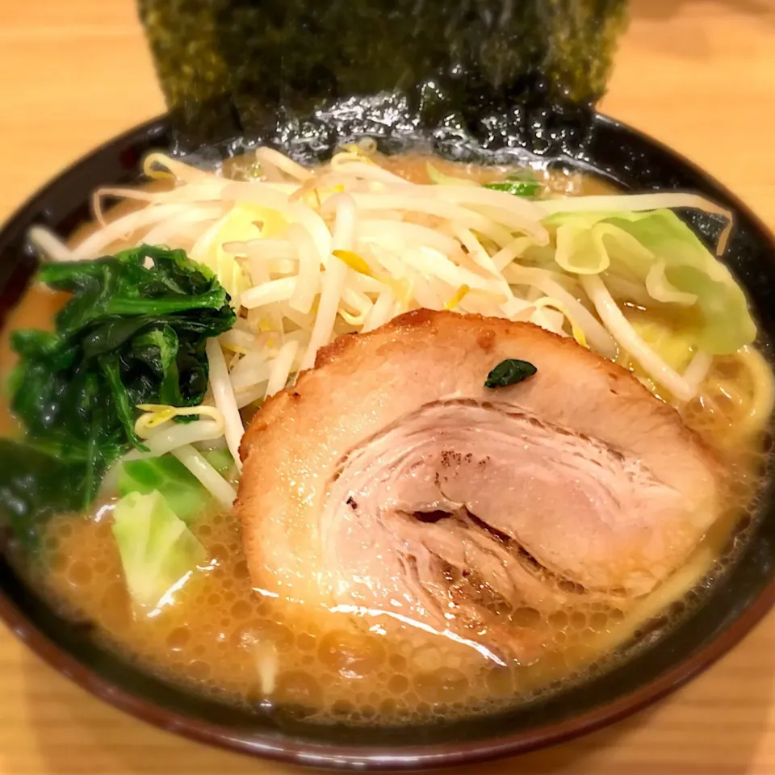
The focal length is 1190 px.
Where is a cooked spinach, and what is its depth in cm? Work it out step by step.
Position in the image: (509, 373)
Edges: (484, 381), (533, 365)
Apparent size = sqrt((533 - 484)^2 + (381 - 365)^2) = 52 px
Actual size: about 1.1 cm
Depth = focal length * actual size / apparent size = 1190 * 1.1 / 52 = 25.2 cm
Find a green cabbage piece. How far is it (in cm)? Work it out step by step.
Position in the image: (658, 267)
Edges: (555, 214), (755, 324)
Apparent size = sqrt((755 - 555)^2 + (324 - 214)^2) = 228 px
Actual size: about 5.6 cm
Depth = focal length * actual size / apparent size = 1190 * 5.6 / 228 = 29.2 cm
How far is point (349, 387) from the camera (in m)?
0.26
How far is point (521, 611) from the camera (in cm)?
25.3
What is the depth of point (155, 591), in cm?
25.7
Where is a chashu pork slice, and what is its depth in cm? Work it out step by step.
Position in the image: (467, 478)
Edges: (244, 478), (718, 478)
Apparent size = 718 - 244 = 474 px
Actual size: about 10.1 cm
Depth = focal length * actual size / apparent size = 1190 * 10.1 / 474 = 25.4 cm
